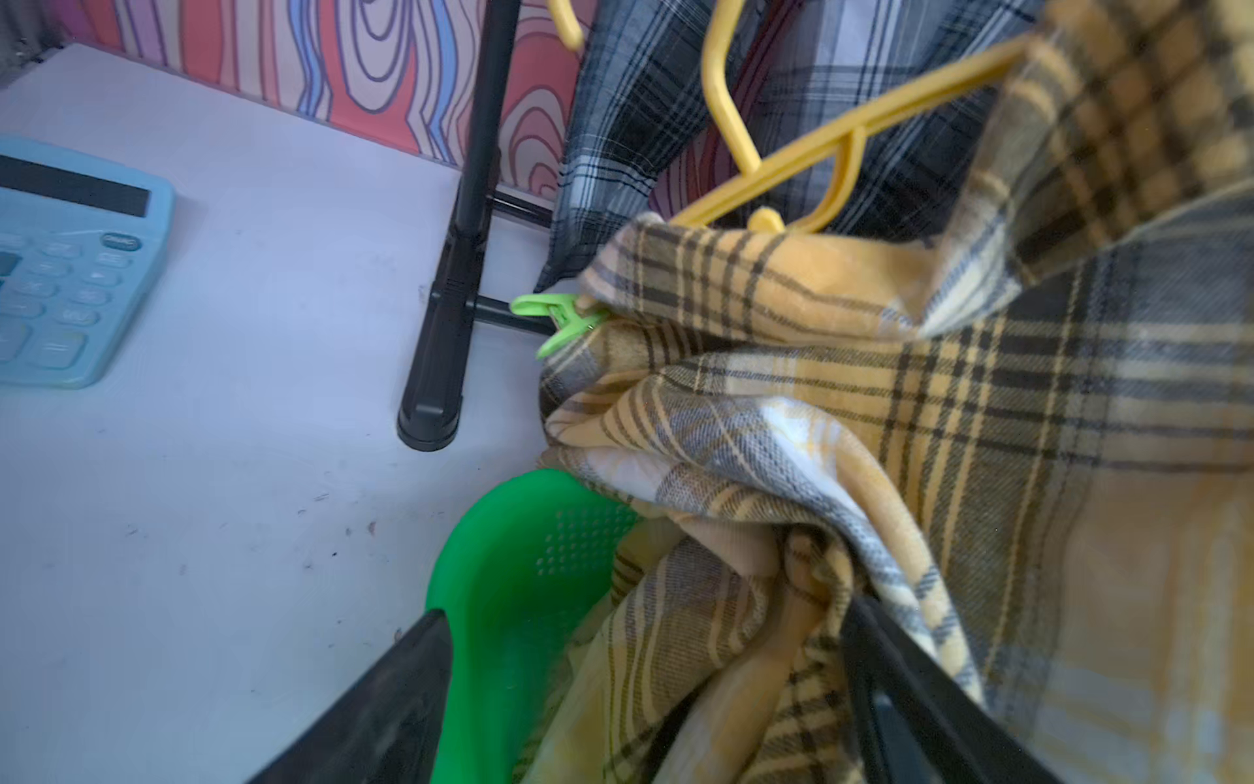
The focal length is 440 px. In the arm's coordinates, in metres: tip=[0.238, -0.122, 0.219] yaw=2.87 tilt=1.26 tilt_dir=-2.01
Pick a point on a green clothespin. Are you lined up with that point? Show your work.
Green clothespin: at (568, 325)
Going straight down, the gripper lands at: (455, 744)
Gap right in the image ~ -0.018 m, ignoring height (the point only appears right of the landing spot because of the viewpoint)
Gap up in the image ~ 0.111 m
Image right, in the arm's axes = (cos(yaw), sin(yaw)) = (cos(2.87), sin(2.87)) = (-0.963, 0.268)
Image up, in the arm's axes = (-sin(yaw), cos(yaw)) = (-0.268, -0.963)
Move = gap right * image right + gap up * image up = -0.018 * (-0.963, 0.268) + 0.111 * (-0.268, -0.963) = (-0.012, -0.112) m
New position = tip + move = (0.238, -0.122) + (-0.012, -0.112) = (0.226, -0.234) m
Distance to move = sqrt((-0.012)**2 + (-0.112)**2) = 0.113 m
Lined up (within 0.02 m)? 0.113 >= 0.02, so no
